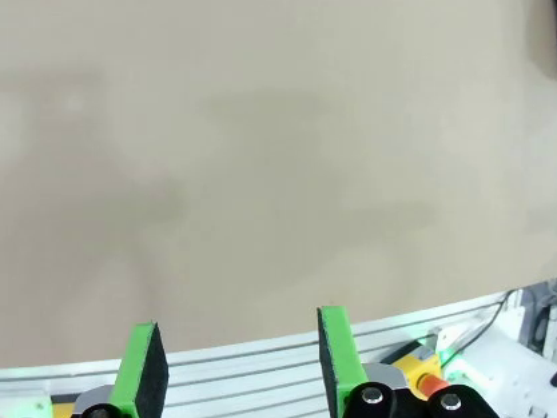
Q1. Say the depth of the spot at pixel x=162, y=51. Use metres.
A1. It's about 0.359m away.

Q2. Say the depth of the spot at pixel x=509, y=36. Use metres.
A2. It's about 0.526m away.

Q3. Say the depth of the spot at pixel x=311, y=339. Use metres.
A3. It's about 0.650m away.

